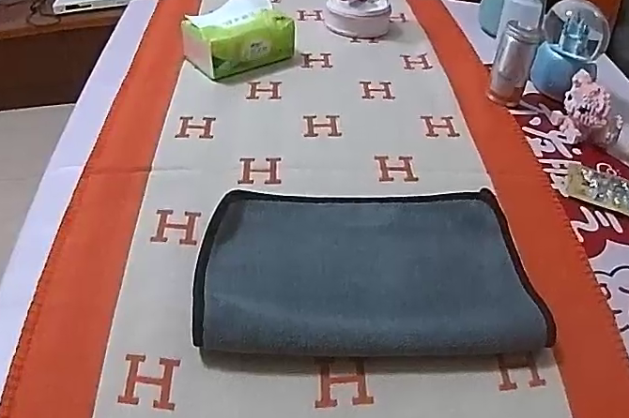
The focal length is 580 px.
the grey towel near (295, 273) len (metres) = 0.295
depth of the grey towel near (295, 273) (metres) = 0.505
depth of the green tissue pack near (243, 37) (metres) = 0.727
the green tissue pack near (243, 37) → the grey towel near (295, 273) length (metres) = 0.393
